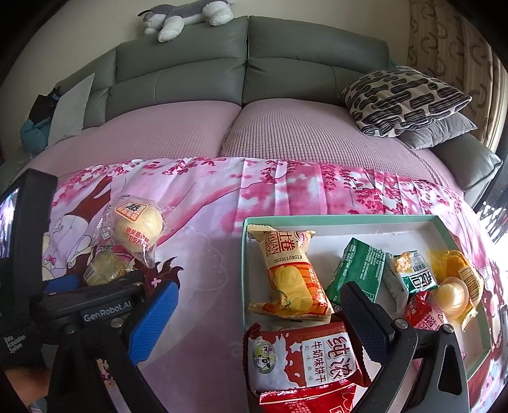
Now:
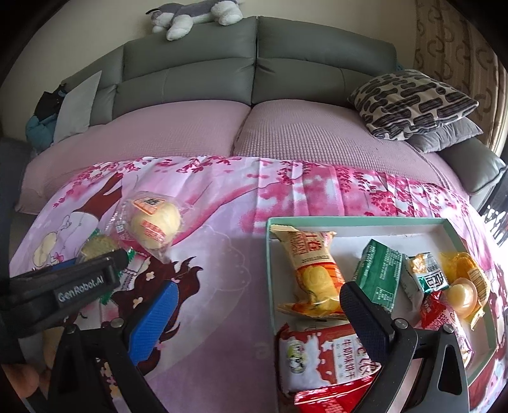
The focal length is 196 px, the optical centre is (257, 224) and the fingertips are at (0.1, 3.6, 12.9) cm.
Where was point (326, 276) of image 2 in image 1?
[298, 276]
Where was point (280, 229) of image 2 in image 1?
[257, 229]
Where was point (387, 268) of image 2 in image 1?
[368, 268]
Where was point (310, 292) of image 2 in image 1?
[280, 292]
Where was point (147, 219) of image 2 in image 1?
[131, 226]
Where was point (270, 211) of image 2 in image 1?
[251, 211]
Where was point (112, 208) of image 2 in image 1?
[101, 211]
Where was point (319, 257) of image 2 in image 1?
[292, 256]
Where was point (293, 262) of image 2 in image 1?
[266, 262]
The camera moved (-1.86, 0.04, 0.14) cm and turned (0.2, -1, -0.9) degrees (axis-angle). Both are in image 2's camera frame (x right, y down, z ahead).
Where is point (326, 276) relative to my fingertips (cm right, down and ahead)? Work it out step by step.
Match in image 1: (298, 276)
Lens distortion: too large to triangulate
Depth: about 12.9 cm
Right of the camera: about 4.9 cm
Down from the camera: about 3.7 cm
From the fingertips = (right, down, depth) - fingertips = (4.9, 3.7, 12.9) - (0.1, 3.6, 12.9) = (4.8, 0.1, 0.0) cm
Between the fingers? maybe
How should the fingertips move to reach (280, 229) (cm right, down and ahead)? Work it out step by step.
Match in image 1: (257, 229)
Lens distortion: small
With the camera's turn undone = (257, 229) rotated by (-0.2, 1, 0.9) degrees = (260, 230)
Shift in x = 260 - 280 = -20 px
Pixels from centre = 260 - 257 = 3 px
Depth = (focal length * move right - pixels from centre * move ahead) / shift = (196 * (-1.86) - 3 * 0.14) / (-20) = (-364.56 - 0.42) / (-20) = -364.98 / (-20) = 18.2 cm
Right of the camera = (x - centre x) * depth / focal length = (280 - 257) * 18.2 / 196 = 2.1 cm
Down from the camera = (y - centre y) * depth / focal length = (229 - 224) * 18.2 / 196 = 0.5 cm
From the fingertips = (right, down, depth) - fingertips = (2.1, 0.5, 18.2) - (0.1, 3.6, 12.9) = (2.0, -3.1, 5.3) cm
Between the fingers? no
